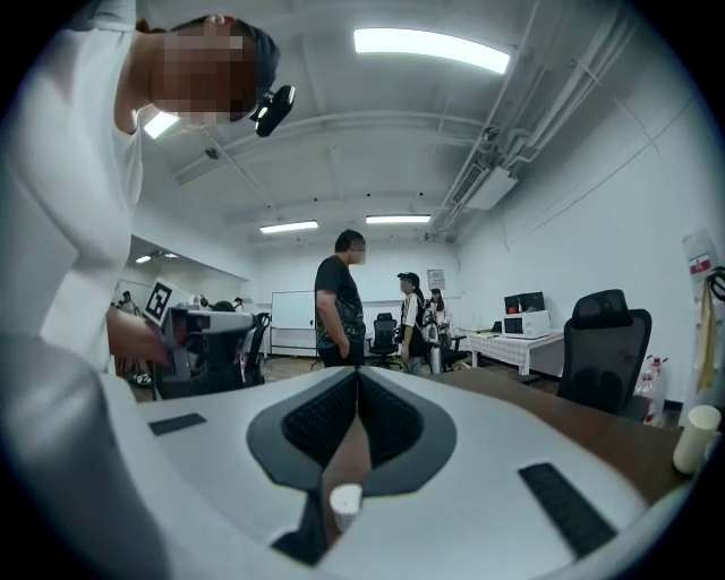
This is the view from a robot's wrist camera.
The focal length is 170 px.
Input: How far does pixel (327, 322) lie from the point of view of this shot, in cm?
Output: Depth: 101.9 cm.
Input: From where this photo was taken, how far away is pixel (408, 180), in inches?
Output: Roughly 112.7 in from the viewpoint.
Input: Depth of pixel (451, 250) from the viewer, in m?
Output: Roughly 4.381 m.
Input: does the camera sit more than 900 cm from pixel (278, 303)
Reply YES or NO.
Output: NO.
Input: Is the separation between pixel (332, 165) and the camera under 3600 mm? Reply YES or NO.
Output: YES.
